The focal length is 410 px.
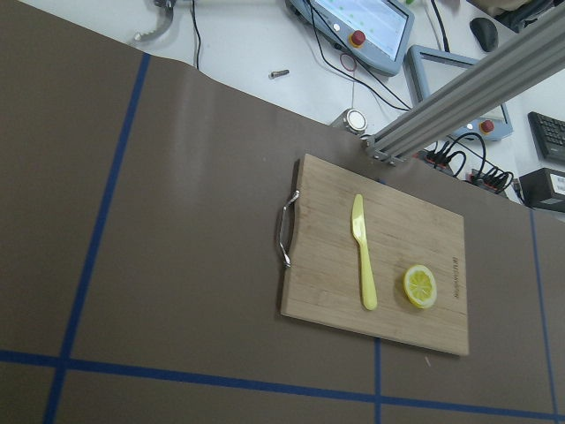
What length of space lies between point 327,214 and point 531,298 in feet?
1.561

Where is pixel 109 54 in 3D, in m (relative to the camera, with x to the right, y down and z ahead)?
(-0.227, -0.210, 0.538)

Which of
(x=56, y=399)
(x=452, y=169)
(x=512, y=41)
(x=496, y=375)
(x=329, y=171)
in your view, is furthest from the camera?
(x=452, y=169)

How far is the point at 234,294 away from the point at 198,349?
0.257 ft

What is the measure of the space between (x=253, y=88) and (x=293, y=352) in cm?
47.8

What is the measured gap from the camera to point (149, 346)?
0.459m

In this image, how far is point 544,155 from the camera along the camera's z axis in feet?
3.701

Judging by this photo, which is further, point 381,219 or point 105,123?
point 381,219

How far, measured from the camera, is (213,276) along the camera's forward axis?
1.691ft

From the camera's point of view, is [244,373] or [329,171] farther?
[329,171]

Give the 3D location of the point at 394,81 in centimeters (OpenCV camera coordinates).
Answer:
(25.8, -30.7, 95.1)

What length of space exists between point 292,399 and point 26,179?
1.330 ft

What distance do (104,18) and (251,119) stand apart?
30.5 centimetres

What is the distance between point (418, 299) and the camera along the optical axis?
61.1cm

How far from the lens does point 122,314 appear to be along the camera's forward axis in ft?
1.497

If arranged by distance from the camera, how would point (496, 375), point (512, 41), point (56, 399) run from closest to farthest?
point (56, 399) → point (512, 41) → point (496, 375)

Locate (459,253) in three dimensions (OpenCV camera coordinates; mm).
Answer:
(303, 68, 706)

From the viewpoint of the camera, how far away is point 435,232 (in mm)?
694

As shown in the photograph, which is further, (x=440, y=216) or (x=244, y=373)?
(x=440, y=216)

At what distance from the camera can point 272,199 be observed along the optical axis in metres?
0.586

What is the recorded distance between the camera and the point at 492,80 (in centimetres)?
49.5

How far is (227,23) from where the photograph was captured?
2.552ft

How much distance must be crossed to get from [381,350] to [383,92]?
58.2 cm
